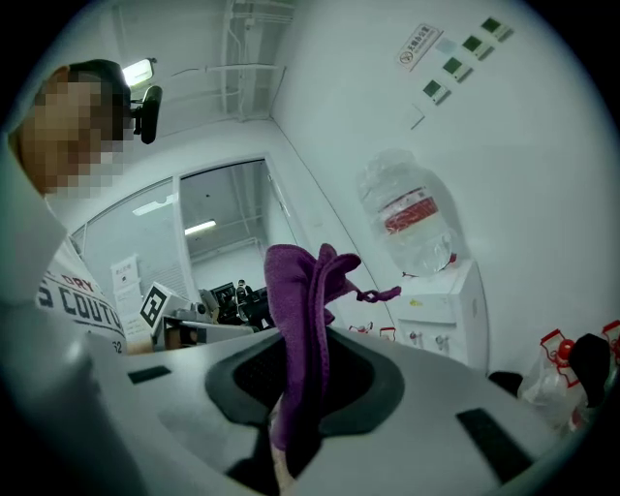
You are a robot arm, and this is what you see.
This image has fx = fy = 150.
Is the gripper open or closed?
Closed, on a purple fabric item.
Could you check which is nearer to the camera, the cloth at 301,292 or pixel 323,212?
The cloth at 301,292.
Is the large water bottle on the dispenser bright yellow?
No, it's clear.
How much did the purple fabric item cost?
The photo doesn't show what the purple fabric item cost, so I can't tell.
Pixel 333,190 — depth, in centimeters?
99.5 centimeters.
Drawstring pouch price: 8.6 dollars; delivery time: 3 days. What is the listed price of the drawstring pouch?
The listed price of the drawstring pouch is 8.6 dollars.
